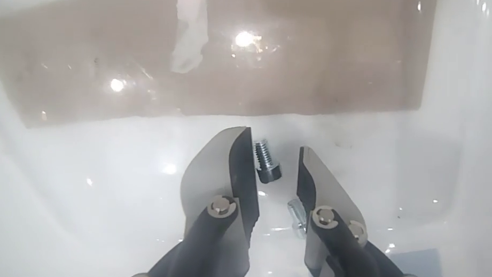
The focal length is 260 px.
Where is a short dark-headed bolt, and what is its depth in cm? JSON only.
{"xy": [268, 163], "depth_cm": 12.7}
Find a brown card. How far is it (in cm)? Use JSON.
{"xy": [223, 38], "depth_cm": 11.3}
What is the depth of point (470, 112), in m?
0.11
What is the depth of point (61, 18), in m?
0.12
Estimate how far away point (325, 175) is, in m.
0.11
